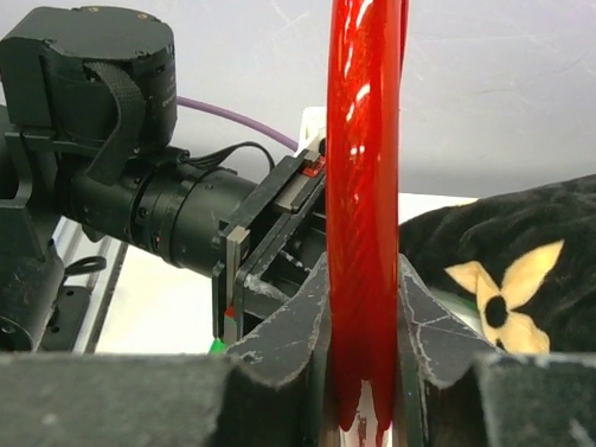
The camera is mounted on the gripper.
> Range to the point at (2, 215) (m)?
~0.266 m
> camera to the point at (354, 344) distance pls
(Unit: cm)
~9.7 cm
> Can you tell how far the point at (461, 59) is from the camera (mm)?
~579 mm
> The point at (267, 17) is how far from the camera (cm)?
~54.9 cm
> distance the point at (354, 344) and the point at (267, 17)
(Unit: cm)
~51.5 cm
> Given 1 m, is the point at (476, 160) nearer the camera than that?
Yes
